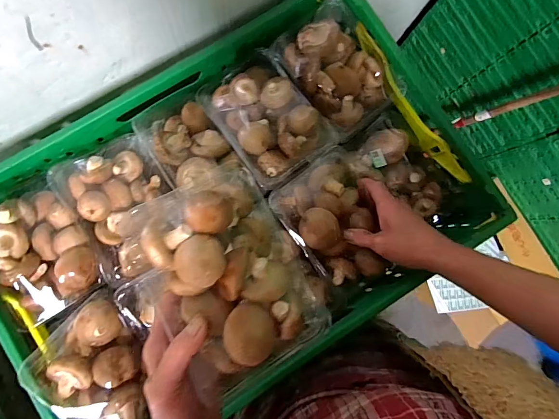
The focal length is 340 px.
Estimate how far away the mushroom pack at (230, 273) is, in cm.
29.1
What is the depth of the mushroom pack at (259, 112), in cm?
46.3
